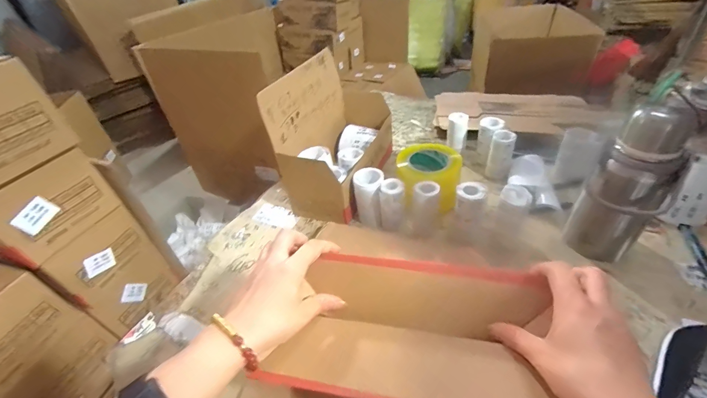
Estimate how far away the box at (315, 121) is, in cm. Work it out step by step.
Opposite edges: (326, 48), (326, 221)
Real size ≈ 37.5 cm
Size in the image = 221 − 48 = 173 px
Focal length ≈ 320 px
Distance = focal length × real size / size in the image = 320 × 37.5 / 173 = 69.4 cm
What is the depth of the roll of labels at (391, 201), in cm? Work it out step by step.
Opposite edges: (391, 177), (391, 231)
Real size ≈ 9.8 cm
Size in the image = 231 − 177 = 54 px
Distance = focal length × real size / size in the image = 320 × 9.8 / 54 = 58.1 cm
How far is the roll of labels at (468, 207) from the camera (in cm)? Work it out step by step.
Opposite edges: (472, 181), (468, 231)
Real size ≈ 8.8 cm
Size in the image = √((472 − 468)² + (231 − 181)²) = 50 px
Distance = focal length × real size / size in the image = 320 × 8.8 / 50 = 56.3 cm
